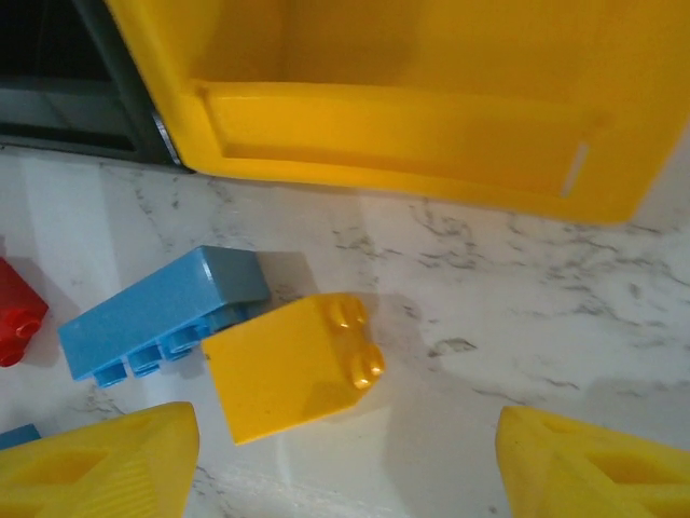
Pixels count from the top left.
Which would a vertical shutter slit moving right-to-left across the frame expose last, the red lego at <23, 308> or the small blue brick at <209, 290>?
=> the red lego
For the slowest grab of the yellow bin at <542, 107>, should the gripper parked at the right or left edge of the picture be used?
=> left
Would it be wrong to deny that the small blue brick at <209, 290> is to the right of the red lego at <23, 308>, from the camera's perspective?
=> yes
